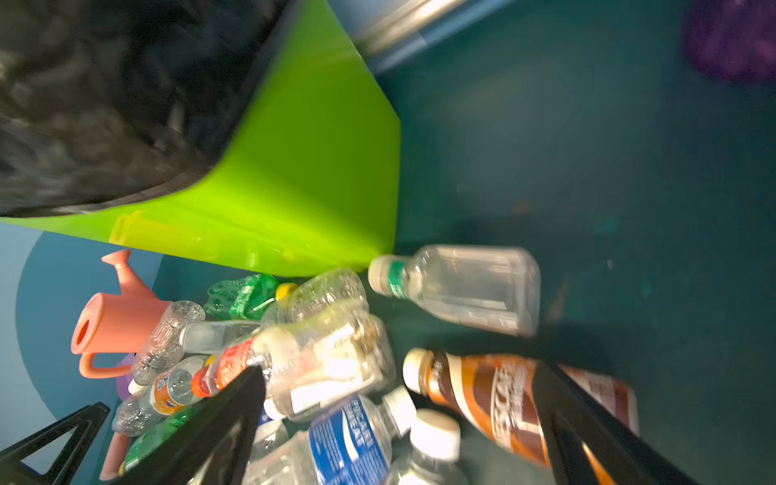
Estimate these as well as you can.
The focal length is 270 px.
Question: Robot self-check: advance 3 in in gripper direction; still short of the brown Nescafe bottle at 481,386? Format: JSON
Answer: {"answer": false}

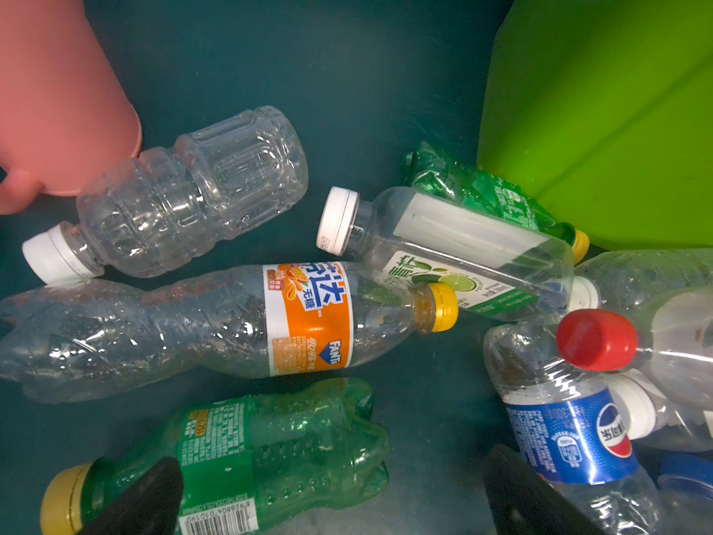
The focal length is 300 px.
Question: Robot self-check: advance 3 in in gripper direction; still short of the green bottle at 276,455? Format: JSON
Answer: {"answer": false}

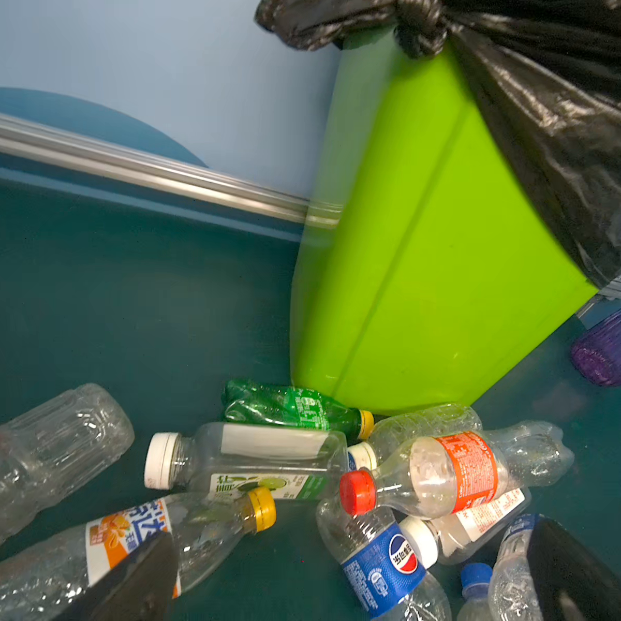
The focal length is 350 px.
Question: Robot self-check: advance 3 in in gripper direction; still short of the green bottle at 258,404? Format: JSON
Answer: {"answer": true}

